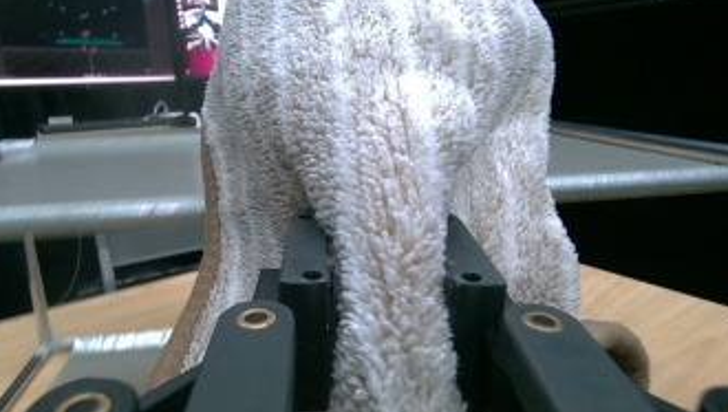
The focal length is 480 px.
[request] How far is the fluffy towel at [387, 120] from where the picture was taken, in m? Tell me briefly.
[reply] About 0.10 m from the camera.
[request] Estimate depth: the spot at pixel [274, 263]. I need it in m. Tell me briefly.
[reply] Roughly 0.12 m.
[request] depth from camera for the spot at pixel [100, 53]
I need it in m. Tell me briefly.
[reply] It's about 1.46 m away.
[request] The spot at pixel [100, 53] and the fluffy towel at [387, 120]: distance, in m? Tell me briefly.
[reply] 1.67 m or so.
[request] Tell me the distance from the camera to the spot at pixel [98, 1]. I need it in m. Tell me briefly.
[reply] Roughly 1.43 m from the viewpoint.
